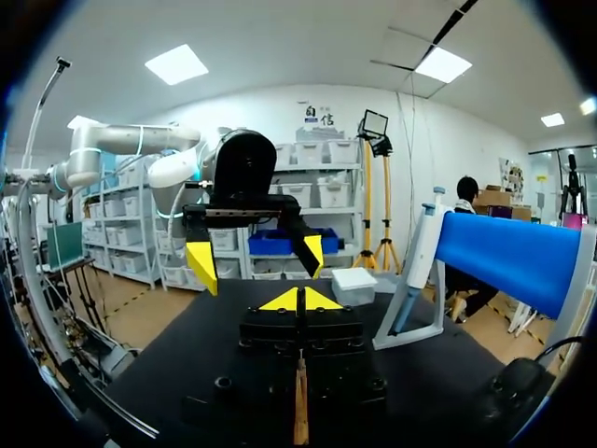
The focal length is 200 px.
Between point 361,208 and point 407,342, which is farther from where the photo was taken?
point 361,208

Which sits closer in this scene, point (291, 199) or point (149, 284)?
point (291, 199)

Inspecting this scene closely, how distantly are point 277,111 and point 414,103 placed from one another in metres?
1.998

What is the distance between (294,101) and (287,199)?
8.203 ft

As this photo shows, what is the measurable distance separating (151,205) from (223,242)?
1226mm

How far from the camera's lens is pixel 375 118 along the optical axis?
4.961ft

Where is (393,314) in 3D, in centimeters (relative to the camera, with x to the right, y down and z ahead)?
(16.3, 17.2, 29.9)

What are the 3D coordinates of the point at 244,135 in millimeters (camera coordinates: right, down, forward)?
(-59, -85, 182)

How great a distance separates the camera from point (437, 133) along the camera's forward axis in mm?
2236

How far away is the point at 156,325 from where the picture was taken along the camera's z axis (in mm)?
1217

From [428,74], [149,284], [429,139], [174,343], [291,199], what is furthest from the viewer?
[429,139]

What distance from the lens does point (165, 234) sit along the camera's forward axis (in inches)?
71.93

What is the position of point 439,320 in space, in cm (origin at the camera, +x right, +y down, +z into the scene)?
(28.5, 21.1, 29.5)

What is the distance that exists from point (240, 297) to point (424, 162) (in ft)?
9.023

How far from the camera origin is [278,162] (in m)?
1.867

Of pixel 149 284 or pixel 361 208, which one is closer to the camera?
pixel 361 208

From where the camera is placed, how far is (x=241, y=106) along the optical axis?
2.244 metres

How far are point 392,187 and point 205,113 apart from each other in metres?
2.732

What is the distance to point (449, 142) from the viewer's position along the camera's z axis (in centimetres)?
224.3

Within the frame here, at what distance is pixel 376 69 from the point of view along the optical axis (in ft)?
5.738

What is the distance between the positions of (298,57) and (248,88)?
890 mm

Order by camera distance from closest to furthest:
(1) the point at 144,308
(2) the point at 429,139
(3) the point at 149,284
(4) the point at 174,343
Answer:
(4) the point at 174,343, (1) the point at 144,308, (3) the point at 149,284, (2) the point at 429,139

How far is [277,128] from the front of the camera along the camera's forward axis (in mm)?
2266
